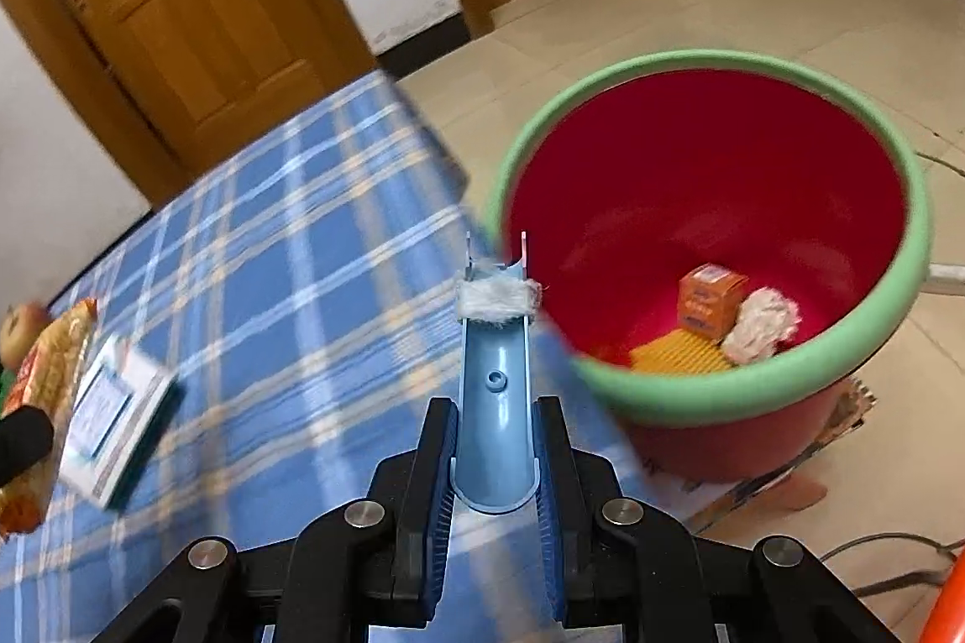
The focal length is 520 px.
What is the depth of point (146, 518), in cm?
20.1
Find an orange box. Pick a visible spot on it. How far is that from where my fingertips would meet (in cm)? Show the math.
Where the fingertips would meet: at (503, 422), depth ≈ 12.9 cm
Orange box: at (712, 294), depth ≈ 41.5 cm
Forward = object depth − fingertip depth = 41.5 − 12.9 = 28.6 cm
Right of the fingertips ≈ 18.0 cm
Down from the fingertips ≈ -2.4 cm
Distance = √(forward² + right² + down²) = √(28.6² + 18.0² + (-2.4)²) = 33.9 cm
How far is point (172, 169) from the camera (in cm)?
172.1
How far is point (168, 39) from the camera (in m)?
1.490
